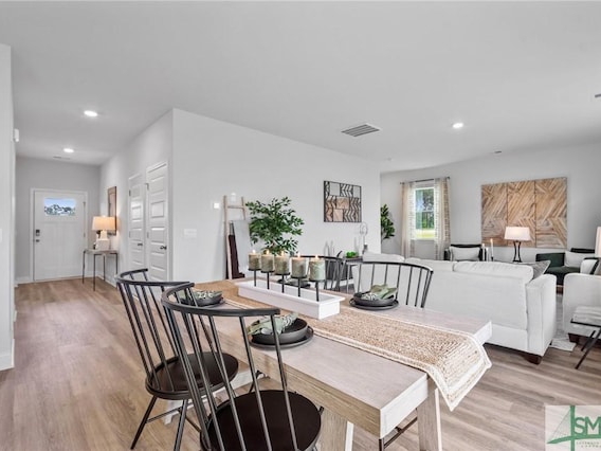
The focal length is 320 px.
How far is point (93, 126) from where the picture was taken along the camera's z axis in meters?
4.87

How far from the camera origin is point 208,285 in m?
2.24

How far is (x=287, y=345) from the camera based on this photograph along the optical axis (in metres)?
1.11

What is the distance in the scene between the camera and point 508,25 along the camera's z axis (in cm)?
234

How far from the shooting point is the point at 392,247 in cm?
860

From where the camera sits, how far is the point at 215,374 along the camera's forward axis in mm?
1495

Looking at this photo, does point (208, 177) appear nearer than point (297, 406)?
No

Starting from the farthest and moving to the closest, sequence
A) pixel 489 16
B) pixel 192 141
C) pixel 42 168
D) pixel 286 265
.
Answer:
pixel 42 168
pixel 192 141
pixel 489 16
pixel 286 265

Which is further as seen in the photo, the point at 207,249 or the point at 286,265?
the point at 207,249

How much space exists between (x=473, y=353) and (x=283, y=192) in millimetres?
4395

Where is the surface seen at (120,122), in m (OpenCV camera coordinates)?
(-2.53, -1.45, 4.67)

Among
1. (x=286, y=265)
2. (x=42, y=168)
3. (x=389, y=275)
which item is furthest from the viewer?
(x=42, y=168)

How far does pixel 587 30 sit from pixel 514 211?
4.69 m

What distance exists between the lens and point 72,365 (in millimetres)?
2783

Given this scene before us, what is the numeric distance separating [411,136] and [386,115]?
44.0 inches

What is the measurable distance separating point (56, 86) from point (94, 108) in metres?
0.61

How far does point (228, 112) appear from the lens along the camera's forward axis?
4.22 meters

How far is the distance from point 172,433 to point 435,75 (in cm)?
358

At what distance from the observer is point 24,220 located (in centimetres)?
703

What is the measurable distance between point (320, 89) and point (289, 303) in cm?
268

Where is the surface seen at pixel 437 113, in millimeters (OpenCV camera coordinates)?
(1805, -1465, 4157)

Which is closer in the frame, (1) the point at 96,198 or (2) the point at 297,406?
(2) the point at 297,406

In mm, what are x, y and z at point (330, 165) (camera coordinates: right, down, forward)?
(587, -1141, 6143)
